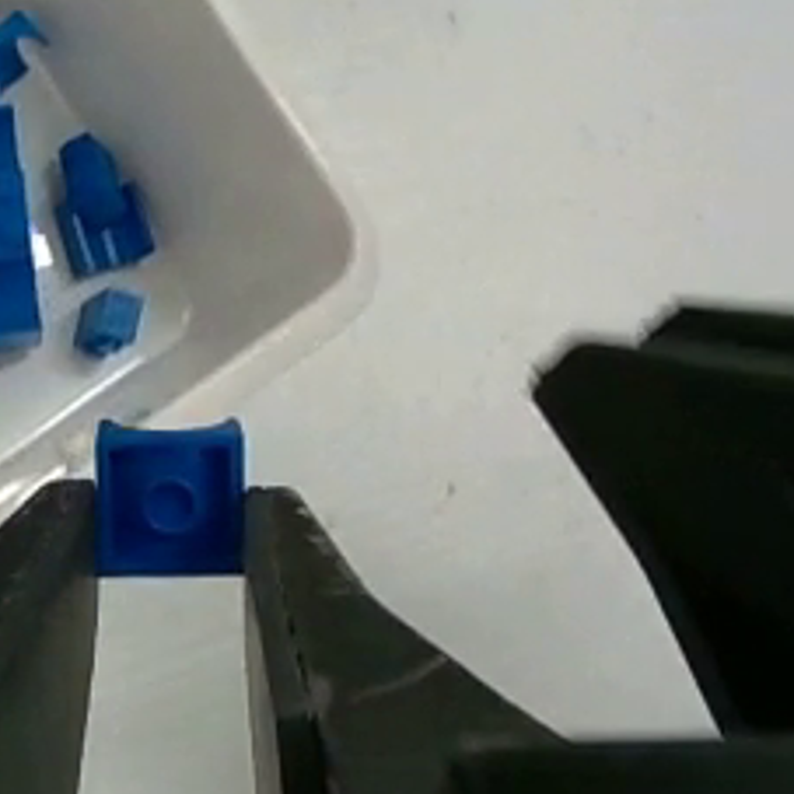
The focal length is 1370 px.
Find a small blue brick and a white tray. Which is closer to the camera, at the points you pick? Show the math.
Small blue brick: at (169, 491), depth: about 14.8 cm
White tray: at (288, 222), depth: about 25.7 cm
Depths: 14.8 < 25.7
Closer: small blue brick
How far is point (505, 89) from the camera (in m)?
0.34
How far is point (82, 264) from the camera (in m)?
0.28
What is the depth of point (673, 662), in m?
0.34
